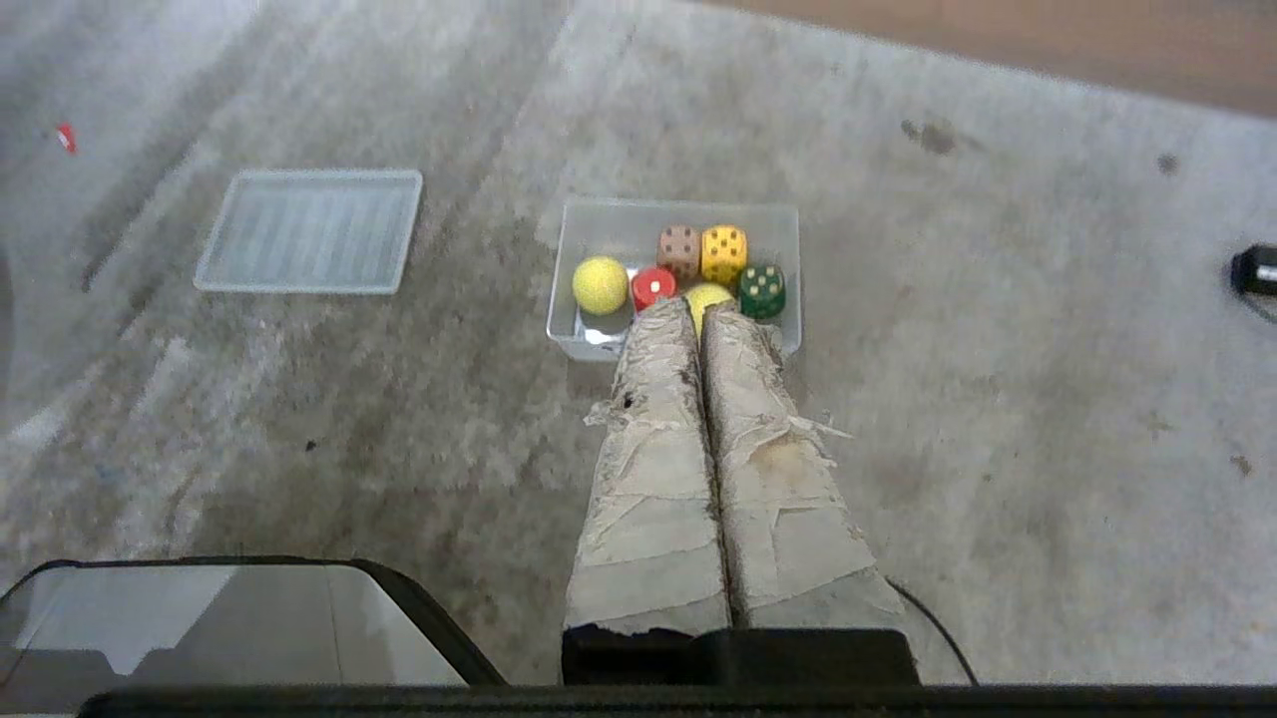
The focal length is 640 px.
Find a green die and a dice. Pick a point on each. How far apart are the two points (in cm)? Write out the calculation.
Green die: at (760, 285), depth ≈ 71.0 cm
Dice: at (680, 240), depth ≈ 74.0 cm
Difference across the image ≈ 10.3 cm
Depth difference = 74.0 − 71.0 = 3.0 cm
Straight-line distance = √(difference across the image² + depth difference²) = √(10.3² + 3.0²) = 10.7 cm
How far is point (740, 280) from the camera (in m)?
0.718
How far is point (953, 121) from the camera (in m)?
0.849
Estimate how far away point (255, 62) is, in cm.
97.8
